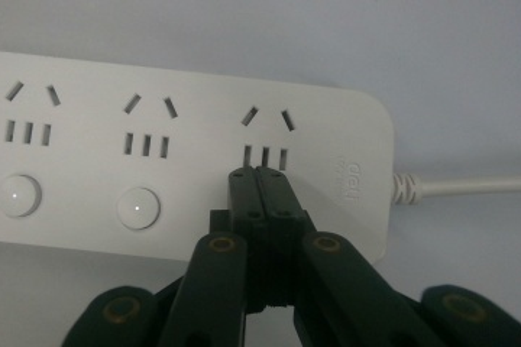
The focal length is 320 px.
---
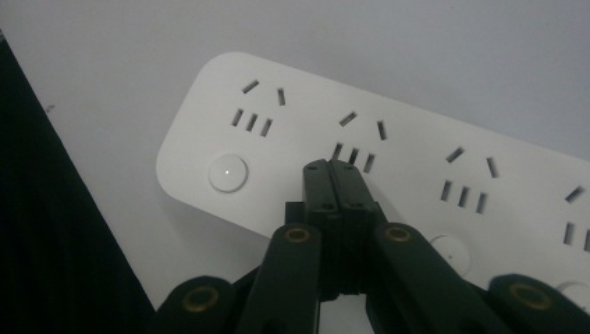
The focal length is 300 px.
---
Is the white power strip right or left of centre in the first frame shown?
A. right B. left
B
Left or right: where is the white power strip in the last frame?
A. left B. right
B
